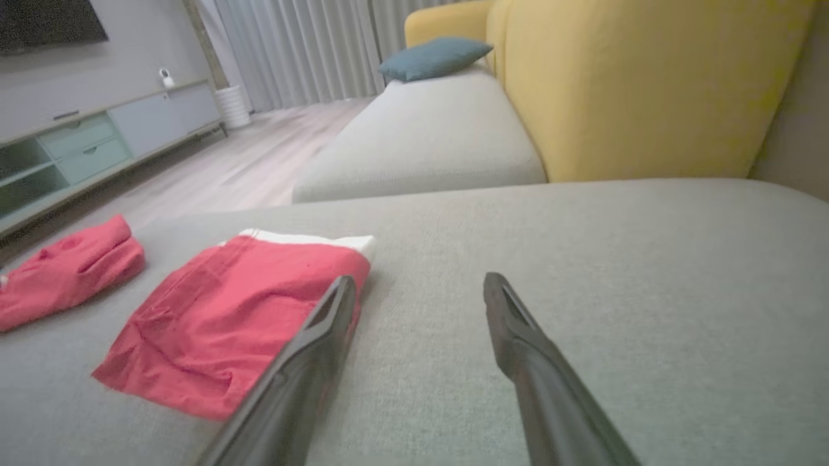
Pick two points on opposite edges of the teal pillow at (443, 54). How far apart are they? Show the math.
True size ≈ 50.9 cm
Edge pixels: (385, 76), (480, 42)
Size in pixels = √((480 - 385)² + (76 - 42)²) = 101 px
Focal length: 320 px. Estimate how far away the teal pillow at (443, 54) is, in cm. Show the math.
Distance = focal length · true size / size in pixels = 320 · 50.9 / 101 = 161.3 cm
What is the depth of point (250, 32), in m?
3.37
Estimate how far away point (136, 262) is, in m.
0.41
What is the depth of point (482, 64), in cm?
177.6
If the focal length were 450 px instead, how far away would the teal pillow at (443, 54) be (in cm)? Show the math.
Distance = focal length · true size / size in pixels = 450 · 50.9 / 101 = 226.8 cm
